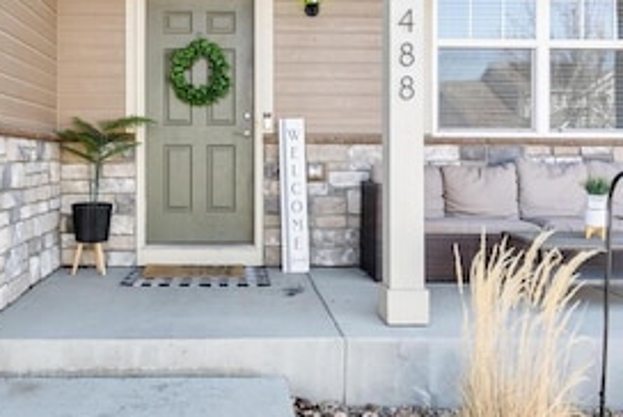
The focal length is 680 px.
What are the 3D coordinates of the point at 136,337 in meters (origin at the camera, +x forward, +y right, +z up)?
(3.04, -0.79, -0.57)

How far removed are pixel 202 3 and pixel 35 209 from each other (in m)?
1.94

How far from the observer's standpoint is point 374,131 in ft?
16.5

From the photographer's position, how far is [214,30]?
4902 millimetres

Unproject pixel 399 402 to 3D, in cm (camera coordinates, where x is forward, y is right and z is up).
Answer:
(318, 36, -83)

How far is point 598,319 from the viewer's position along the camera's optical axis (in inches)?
146

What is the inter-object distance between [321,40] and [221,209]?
57.0 inches

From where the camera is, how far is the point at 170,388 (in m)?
2.87

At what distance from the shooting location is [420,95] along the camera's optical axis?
3416 mm

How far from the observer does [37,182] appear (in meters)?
4.16

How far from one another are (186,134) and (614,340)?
300 centimetres

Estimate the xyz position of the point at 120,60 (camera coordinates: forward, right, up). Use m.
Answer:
(4.73, -1.39, 1.07)

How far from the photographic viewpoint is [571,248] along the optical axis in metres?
3.76

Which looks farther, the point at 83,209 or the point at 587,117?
the point at 587,117

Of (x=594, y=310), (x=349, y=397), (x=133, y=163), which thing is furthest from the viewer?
(x=133, y=163)

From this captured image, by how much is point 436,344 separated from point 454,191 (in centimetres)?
189

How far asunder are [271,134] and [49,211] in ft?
5.39

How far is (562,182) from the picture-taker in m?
4.99

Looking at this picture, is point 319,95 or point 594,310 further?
point 319,95

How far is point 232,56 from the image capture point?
16.1 ft

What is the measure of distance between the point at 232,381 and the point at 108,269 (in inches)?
81.6

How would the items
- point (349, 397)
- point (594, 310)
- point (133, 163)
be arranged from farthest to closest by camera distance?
point (133, 163), point (594, 310), point (349, 397)
